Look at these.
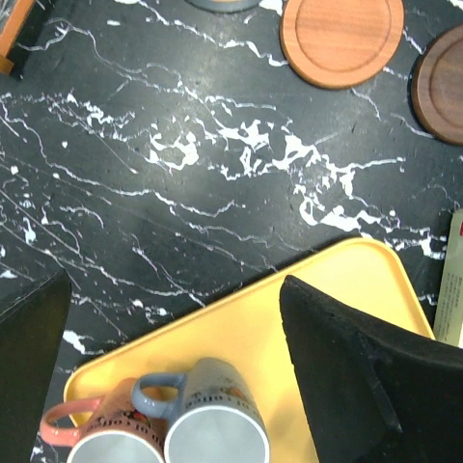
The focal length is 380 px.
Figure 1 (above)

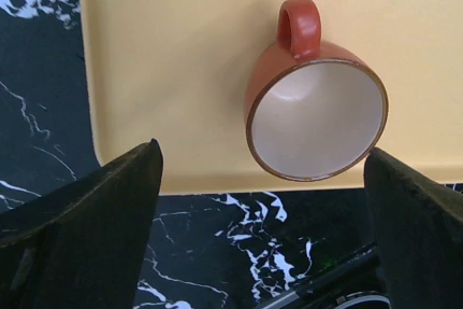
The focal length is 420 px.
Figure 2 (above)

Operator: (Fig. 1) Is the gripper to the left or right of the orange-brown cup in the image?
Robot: Right
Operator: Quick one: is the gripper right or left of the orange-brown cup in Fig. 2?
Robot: Left
